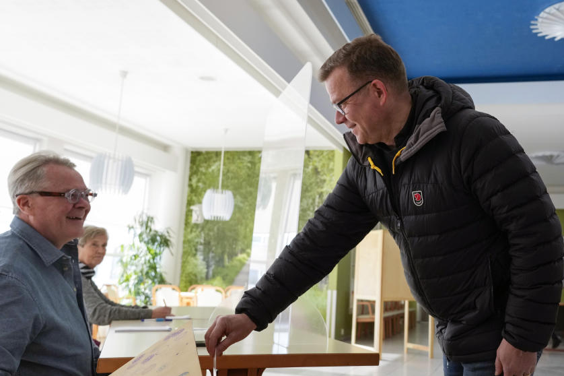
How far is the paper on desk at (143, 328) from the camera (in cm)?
222.1
